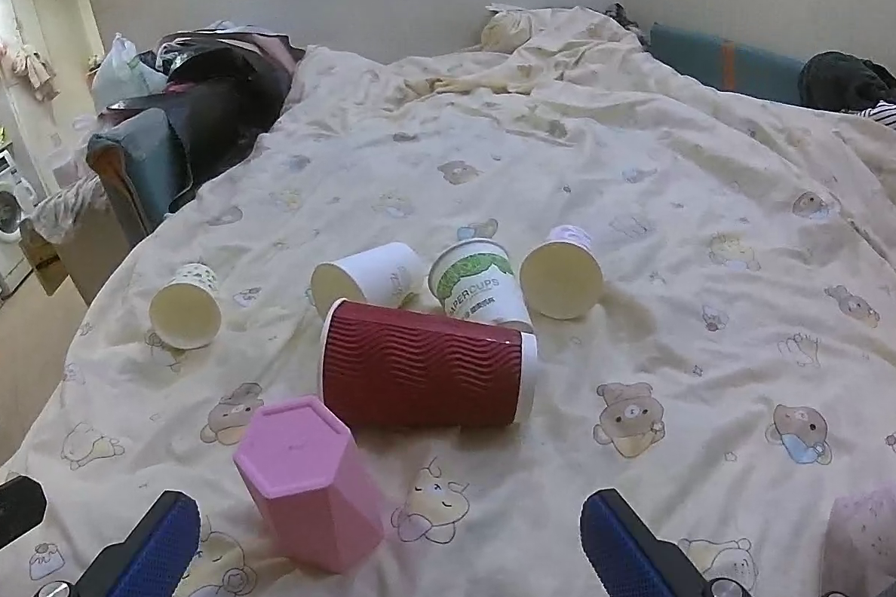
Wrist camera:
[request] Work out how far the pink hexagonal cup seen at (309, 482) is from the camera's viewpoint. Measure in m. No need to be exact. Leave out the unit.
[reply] 0.18
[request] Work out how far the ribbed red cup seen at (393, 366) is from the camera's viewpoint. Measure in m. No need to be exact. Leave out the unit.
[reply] 0.27
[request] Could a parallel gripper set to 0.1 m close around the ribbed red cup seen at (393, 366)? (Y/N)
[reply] Y.
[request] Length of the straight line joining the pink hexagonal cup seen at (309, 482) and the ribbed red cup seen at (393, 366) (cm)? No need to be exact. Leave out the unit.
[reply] 11
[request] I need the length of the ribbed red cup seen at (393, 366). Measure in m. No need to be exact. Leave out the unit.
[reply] 0.13
